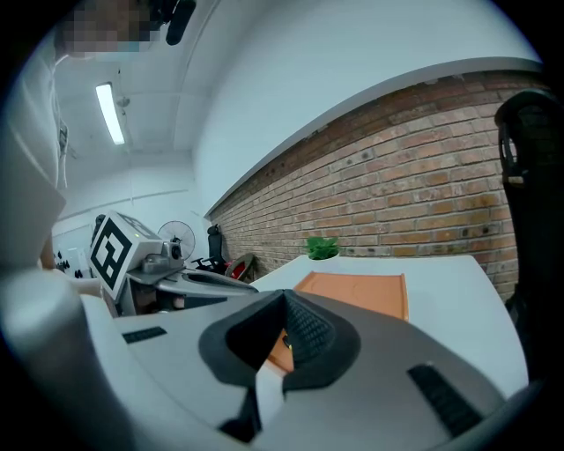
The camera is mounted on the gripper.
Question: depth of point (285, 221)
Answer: In camera coordinates, point (285, 221) has a depth of 1071 mm.

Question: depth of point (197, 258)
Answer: In camera coordinates, point (197, 258) has a depth of 2738 mm.

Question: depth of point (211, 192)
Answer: In camera coordinates, point (211, 192) has a depth of 1939 mm.

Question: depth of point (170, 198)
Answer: In camera coordinates, point (170, 198) has a depth of 2501 mm.

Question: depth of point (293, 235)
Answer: In camera coordinates, point (293, 235) has a depth of 1037 mm.

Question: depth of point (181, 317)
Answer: In camera coordinates, point (181, 317) has a depth of 50 mm.

